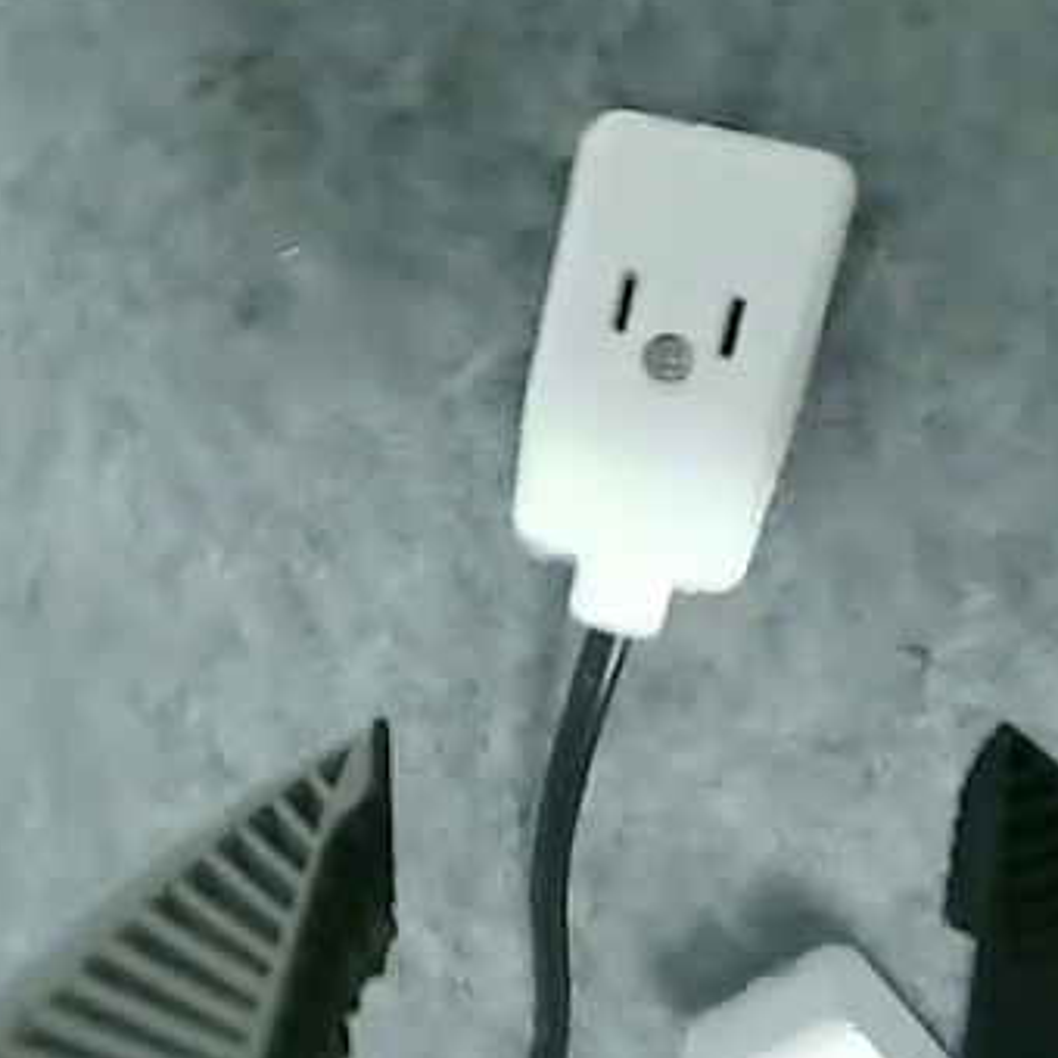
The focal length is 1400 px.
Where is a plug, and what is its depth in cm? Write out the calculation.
Pixel: (704, 234)
Endpoints: (602, 630), (726, 132)
Span in pixels = √((726 - 602)² + (630 - 132)²) = 513 px
True span ≈ 6.0 cm
Distance from the camera = focal length × true span / span in pixels = 1400 × 6.0 / 513 = 16.4 cm
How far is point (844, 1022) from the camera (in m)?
0.187
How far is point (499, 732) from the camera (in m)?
0.200
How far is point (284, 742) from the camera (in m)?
0.212
